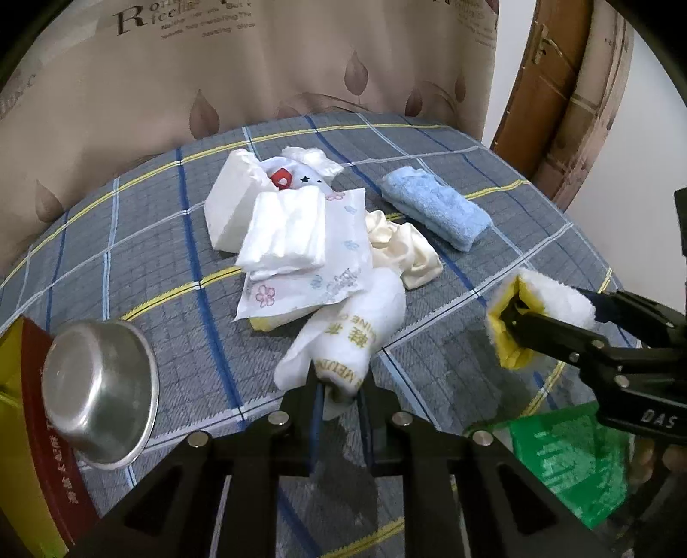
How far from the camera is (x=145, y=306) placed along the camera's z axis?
0.589ft

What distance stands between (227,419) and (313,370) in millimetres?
87

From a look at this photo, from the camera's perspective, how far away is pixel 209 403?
5.77 inches

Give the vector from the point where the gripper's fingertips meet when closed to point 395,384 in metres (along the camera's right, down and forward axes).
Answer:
(0.038, 0.023, 0.034)

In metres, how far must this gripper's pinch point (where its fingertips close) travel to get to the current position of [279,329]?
0.07

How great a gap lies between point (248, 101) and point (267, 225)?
0.30 m

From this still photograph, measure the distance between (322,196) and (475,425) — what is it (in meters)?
0.18

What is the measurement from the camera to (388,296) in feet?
0.45

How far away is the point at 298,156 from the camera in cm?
24.9

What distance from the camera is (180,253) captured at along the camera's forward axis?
21.2 centimetres

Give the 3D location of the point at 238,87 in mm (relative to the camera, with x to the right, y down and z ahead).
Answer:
(-144, -299, 270)

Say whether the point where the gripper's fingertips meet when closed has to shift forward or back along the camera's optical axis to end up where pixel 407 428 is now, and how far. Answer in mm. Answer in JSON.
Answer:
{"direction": "back", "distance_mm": 59}

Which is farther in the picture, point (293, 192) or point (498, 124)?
point (498, 124)

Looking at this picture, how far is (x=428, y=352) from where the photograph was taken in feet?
0.59

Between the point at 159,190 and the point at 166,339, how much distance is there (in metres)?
0.21

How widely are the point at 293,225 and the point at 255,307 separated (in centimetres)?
5.3

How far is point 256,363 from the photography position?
166 mm

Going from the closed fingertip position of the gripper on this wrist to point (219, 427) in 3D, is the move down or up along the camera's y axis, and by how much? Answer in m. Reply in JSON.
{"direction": "down", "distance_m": 0.048}

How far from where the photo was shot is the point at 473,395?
6.32 inches

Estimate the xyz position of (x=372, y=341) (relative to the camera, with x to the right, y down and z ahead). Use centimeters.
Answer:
(1.5, 2.1, 11.7)

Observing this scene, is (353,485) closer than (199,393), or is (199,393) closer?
(353,485)

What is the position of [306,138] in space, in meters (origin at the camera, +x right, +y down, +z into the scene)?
(-0.047, -0.233, 0.338)

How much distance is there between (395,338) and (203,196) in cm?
25.3

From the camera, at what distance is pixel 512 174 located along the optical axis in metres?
0.36

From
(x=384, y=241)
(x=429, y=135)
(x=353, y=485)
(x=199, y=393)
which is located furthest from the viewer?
(x=429, y=135)

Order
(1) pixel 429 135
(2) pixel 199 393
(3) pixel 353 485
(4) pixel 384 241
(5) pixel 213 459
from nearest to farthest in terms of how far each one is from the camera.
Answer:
1. (5) pixel 213 459
2. (3) pixel 353 485
3. (2) pixel 199 393
4. (4) pixel 384 241
5. (1) pixel 429 135

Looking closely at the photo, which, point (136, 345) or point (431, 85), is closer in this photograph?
point (136, 345)
